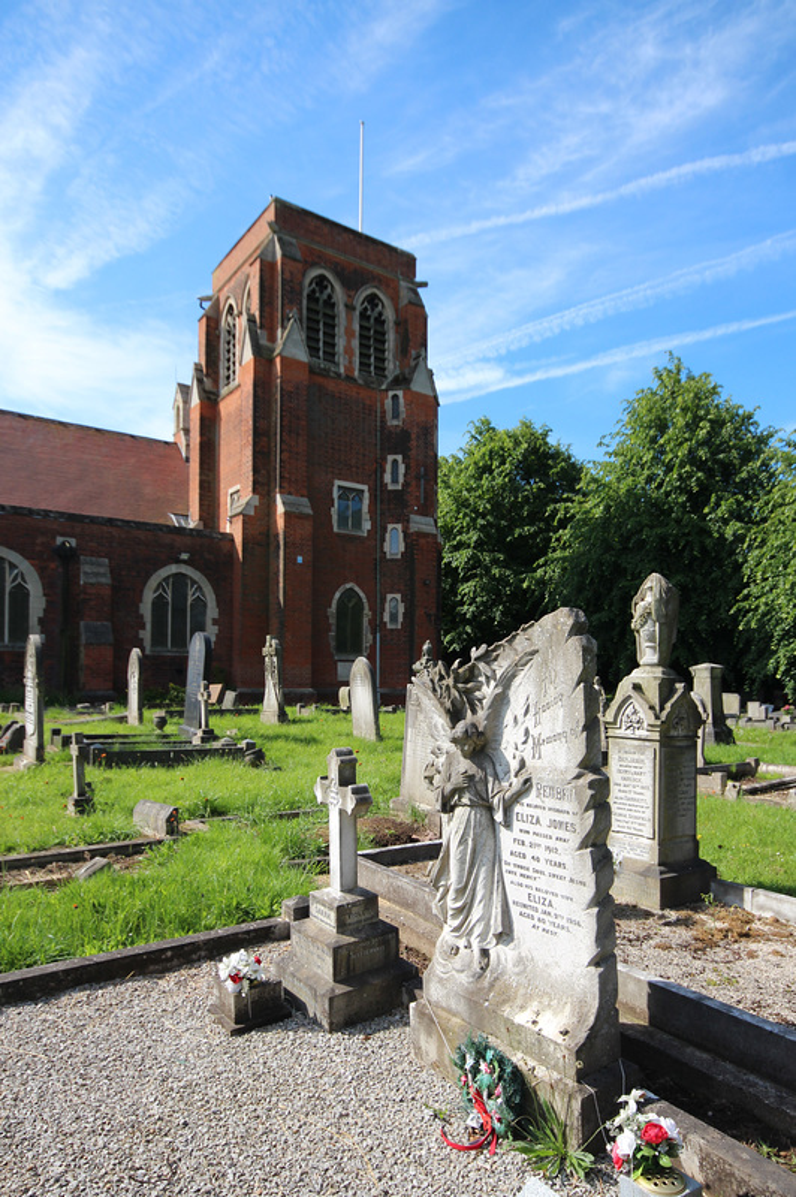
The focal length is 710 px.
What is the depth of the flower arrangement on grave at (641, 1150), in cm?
260.5
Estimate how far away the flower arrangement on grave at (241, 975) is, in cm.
415.6
